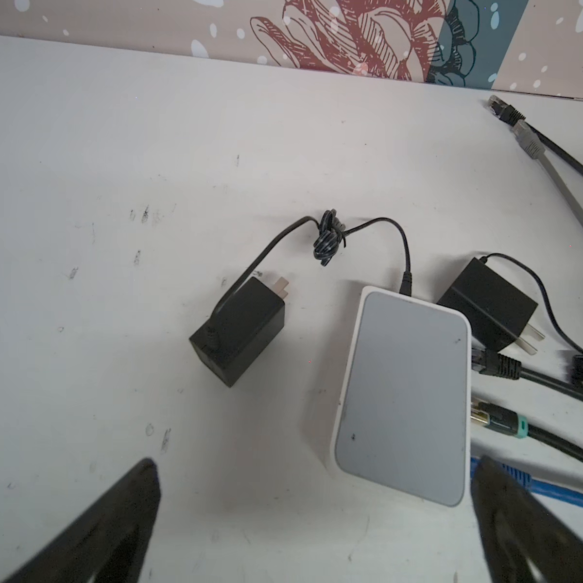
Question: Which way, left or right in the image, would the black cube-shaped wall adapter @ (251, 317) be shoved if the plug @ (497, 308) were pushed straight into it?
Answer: left

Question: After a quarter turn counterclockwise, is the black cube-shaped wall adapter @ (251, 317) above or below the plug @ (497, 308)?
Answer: below

